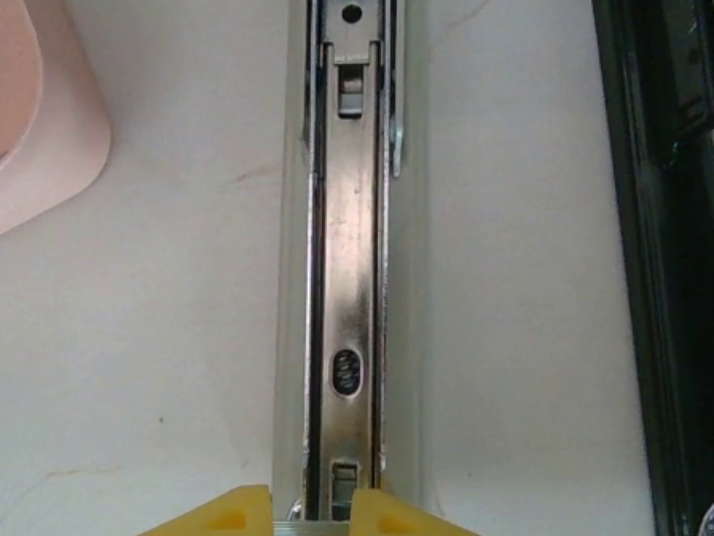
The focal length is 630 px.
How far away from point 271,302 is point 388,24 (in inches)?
2.63

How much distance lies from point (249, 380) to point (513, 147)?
0.273 ft

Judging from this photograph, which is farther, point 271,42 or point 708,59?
point 271,42

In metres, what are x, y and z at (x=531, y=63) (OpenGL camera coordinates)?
(0.040, 0.047, -0.150)

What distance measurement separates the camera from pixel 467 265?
0.487 ft

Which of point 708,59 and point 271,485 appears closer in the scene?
point 708,59

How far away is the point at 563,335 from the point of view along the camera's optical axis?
14.6 cm

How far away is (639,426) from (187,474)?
107 millimetres

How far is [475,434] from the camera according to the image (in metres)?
0.146

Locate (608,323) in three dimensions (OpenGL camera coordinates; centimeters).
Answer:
(5.7, -1.3, -14.6)

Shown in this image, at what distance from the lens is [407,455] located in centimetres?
14.6

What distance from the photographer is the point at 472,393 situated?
5.77 inches

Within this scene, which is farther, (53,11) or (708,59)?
(53,11)

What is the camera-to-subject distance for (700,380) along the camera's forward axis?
0.135 m

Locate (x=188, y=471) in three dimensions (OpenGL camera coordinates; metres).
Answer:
(-0.042, -0.050, -0.150)

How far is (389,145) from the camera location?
124 mm

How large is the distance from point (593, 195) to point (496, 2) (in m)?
0.050

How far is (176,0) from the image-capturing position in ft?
0.514

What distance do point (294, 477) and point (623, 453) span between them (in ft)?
0.248

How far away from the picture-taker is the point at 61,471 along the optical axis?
0.152 meters

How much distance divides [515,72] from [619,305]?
0.058m
